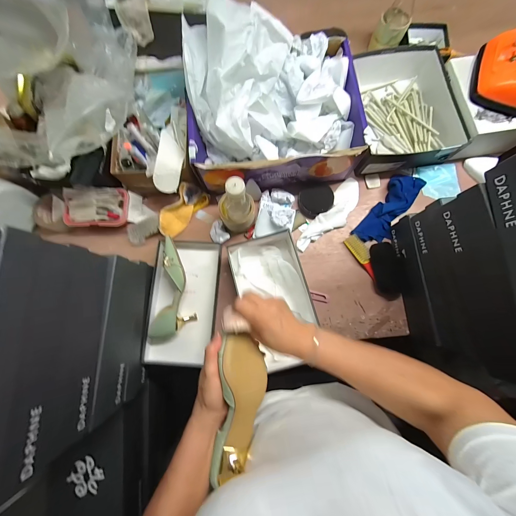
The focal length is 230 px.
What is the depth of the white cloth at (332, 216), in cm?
62.8
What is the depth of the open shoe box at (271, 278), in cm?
56.7
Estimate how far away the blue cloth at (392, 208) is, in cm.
62.8
